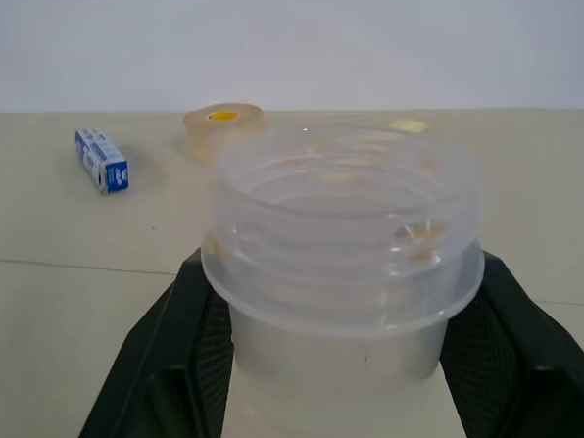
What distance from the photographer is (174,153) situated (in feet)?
1.708

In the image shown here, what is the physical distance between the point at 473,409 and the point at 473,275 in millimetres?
24

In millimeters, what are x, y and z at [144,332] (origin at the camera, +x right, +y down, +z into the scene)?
(-24, 19, 63)

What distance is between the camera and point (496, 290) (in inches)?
2.68

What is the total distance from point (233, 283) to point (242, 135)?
0.422 m

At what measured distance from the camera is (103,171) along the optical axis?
1.374ft

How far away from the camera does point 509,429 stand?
0.207 ft

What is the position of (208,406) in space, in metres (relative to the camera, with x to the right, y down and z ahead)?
(-0.014, 0.031, 0.063)

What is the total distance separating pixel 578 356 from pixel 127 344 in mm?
72

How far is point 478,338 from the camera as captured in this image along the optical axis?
0.068m

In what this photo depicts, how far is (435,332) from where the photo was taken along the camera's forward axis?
0.232 feet

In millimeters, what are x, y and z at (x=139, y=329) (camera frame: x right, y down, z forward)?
(-25, 18, 63)

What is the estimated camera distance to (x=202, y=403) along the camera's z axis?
61mm

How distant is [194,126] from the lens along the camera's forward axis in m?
0.483

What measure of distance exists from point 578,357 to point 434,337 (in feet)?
0.071

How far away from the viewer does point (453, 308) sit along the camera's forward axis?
68 millimetres
